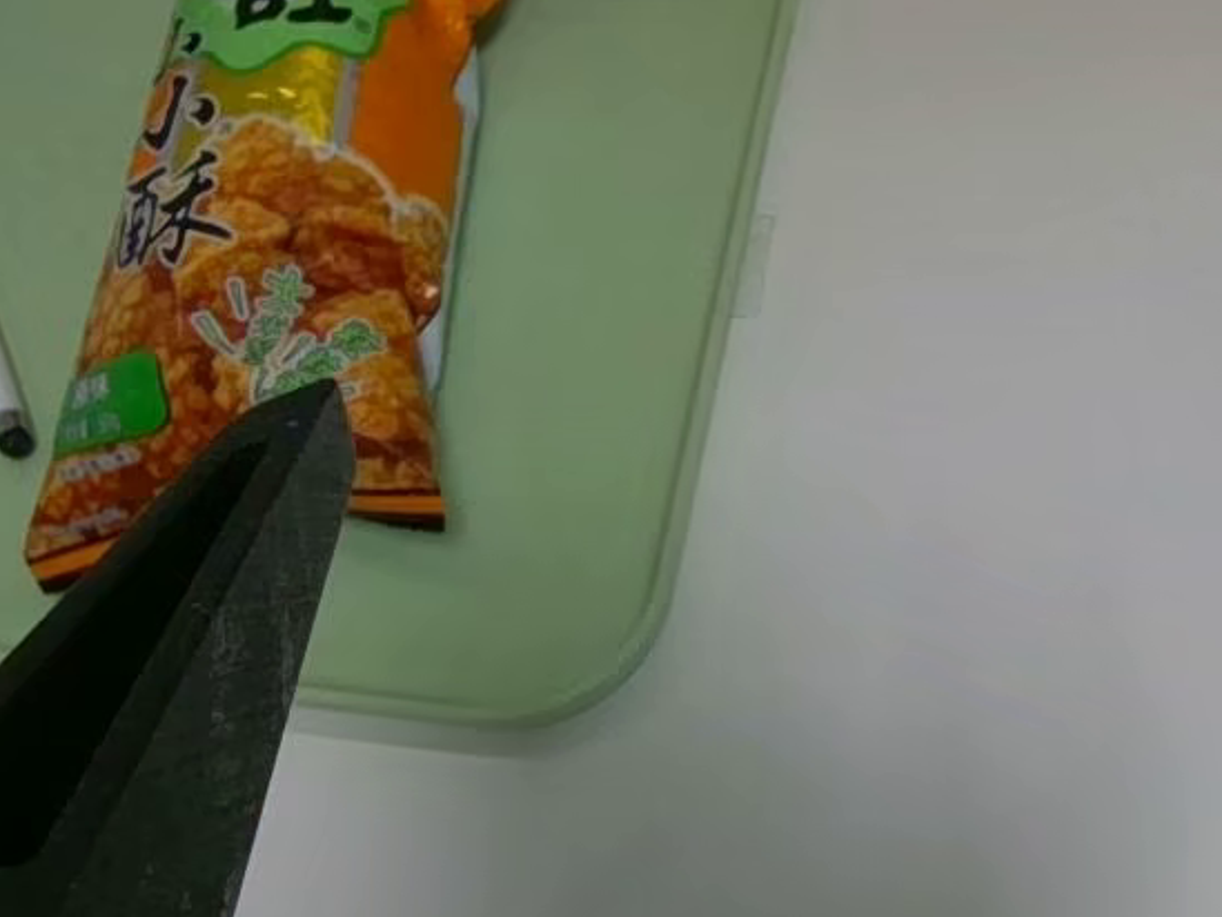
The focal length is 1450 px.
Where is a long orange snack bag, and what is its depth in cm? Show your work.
Location: (272, 190)
Endpoints: (122, 194), (450, 245)
Size in the image = sqrt((450 - 122)^2 + (245 - 194)^2) = 332 px
Physical size: about 7.1 cm
Distance from the camera = focal length * physical size / size in the image = 1450 * 7.1 / 332 = 31.0 cm
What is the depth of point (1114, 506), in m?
0.305
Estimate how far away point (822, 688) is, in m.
0.295
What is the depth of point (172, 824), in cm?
8.3
